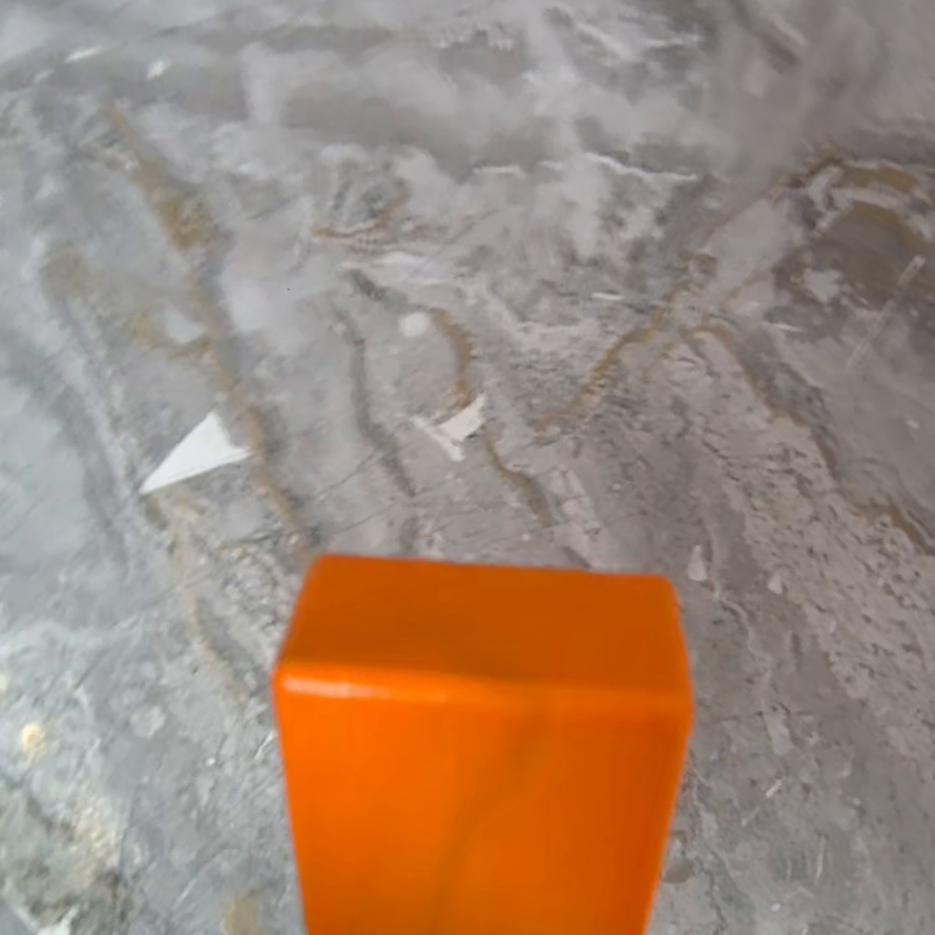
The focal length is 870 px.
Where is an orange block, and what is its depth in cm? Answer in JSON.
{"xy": [483, 696], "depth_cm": 6.1}
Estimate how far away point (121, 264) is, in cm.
15.3
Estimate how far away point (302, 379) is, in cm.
16.3
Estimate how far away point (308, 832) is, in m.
0.068
